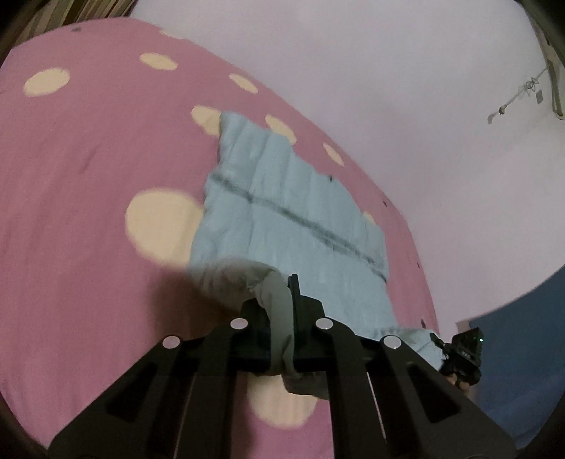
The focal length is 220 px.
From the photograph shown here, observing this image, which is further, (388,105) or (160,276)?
(388,105)

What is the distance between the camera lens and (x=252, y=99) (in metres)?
0.55

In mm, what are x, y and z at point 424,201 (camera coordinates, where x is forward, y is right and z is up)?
(1108, 841, 170)

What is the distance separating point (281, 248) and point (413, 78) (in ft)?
3.00

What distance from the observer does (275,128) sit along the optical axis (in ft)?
1.77

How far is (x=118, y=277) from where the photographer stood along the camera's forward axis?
0.15m

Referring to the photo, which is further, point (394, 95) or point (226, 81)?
point (394, 95)

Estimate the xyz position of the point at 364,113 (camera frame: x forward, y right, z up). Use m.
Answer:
(0.772, 0.337, 0.484)

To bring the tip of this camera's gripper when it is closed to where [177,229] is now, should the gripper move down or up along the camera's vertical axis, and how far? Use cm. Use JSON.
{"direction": "up", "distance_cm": 3.6}

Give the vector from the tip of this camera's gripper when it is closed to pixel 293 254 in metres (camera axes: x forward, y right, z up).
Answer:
(0.166, 0.013, 0.002)

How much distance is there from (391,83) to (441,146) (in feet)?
1.46

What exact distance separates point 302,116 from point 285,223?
63.8 centimetres

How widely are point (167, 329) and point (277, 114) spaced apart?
63.5cm

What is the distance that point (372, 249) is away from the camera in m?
0.47

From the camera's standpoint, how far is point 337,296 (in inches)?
12.38

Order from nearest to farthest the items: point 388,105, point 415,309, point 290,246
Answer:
point 290,246
point 415,309
point 388,105

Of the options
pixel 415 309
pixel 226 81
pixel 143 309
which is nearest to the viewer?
pixel 143 309

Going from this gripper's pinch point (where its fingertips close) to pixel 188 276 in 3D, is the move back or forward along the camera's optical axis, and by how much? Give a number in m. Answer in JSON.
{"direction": "forward", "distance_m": 0.071}

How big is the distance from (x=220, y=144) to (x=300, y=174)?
0.15 m

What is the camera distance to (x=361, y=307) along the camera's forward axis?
34.7 centimetres

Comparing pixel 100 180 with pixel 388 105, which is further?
pixel 388 105

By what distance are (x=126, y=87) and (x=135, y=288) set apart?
34.6cm

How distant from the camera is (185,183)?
0.847ft

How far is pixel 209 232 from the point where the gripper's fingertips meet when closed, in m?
0.13

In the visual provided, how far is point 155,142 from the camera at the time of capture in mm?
250

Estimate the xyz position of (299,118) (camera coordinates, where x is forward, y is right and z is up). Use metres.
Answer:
(0.730, 0.059, 0.409)

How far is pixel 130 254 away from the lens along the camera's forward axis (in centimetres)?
16.7
